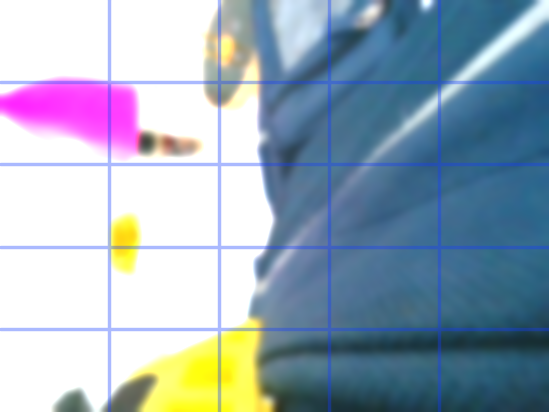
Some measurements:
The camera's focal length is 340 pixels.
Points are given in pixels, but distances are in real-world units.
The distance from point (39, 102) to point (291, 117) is 22.5 centimeters.
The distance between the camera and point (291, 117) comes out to 24.0 centimeters.
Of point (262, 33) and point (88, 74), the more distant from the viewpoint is point (88, 74).
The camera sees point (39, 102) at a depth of 29.2 centimeters.
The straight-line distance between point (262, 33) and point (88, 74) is 52.8 centimeters.
